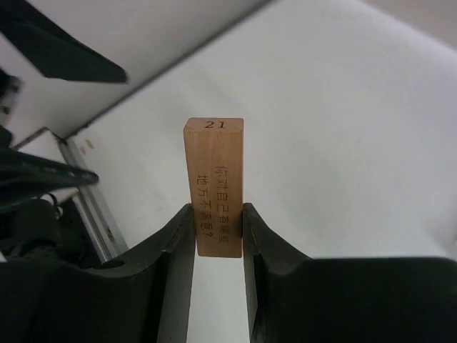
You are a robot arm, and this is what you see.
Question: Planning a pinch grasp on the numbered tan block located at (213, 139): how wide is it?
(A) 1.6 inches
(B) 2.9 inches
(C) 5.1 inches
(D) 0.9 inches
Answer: (D)

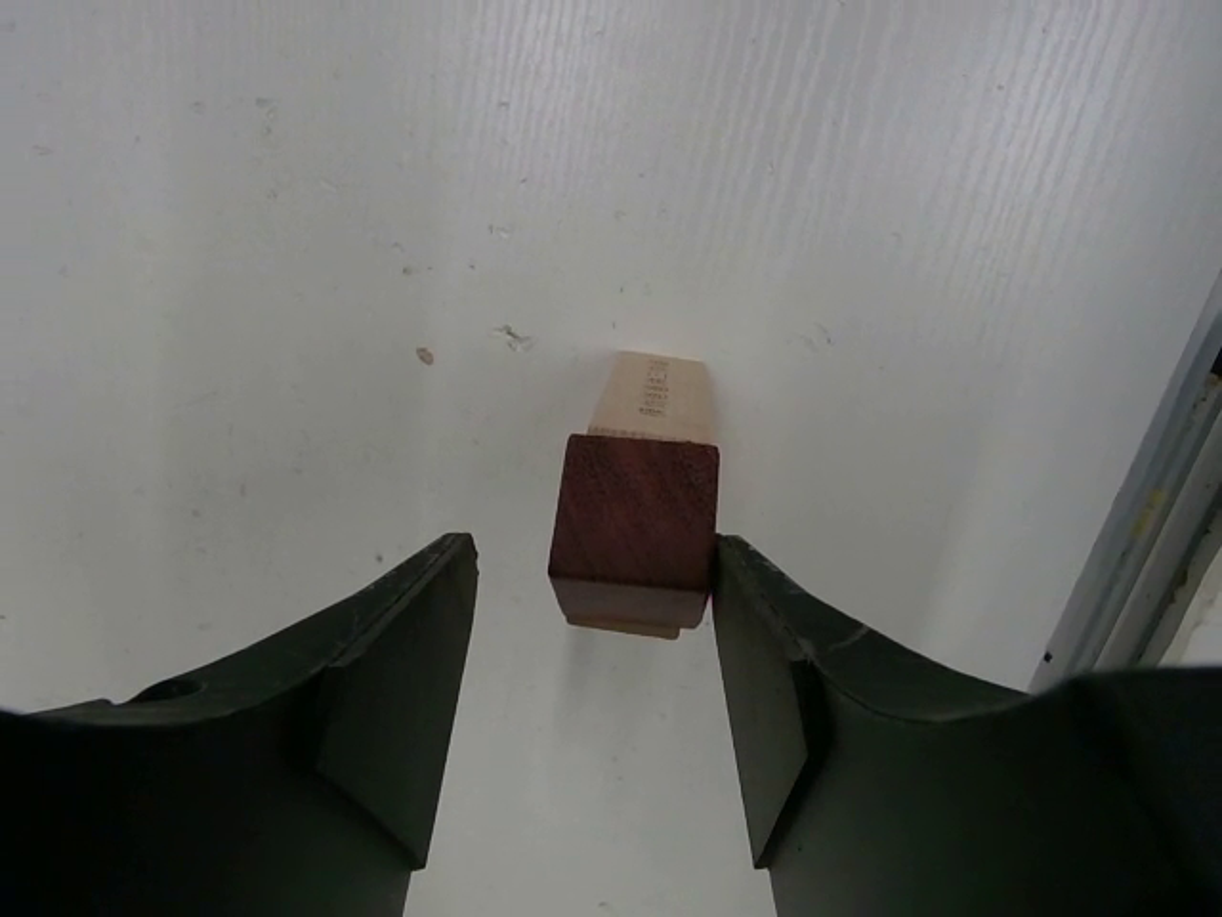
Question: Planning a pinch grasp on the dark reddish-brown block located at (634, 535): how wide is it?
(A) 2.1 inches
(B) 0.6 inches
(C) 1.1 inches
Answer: (C)

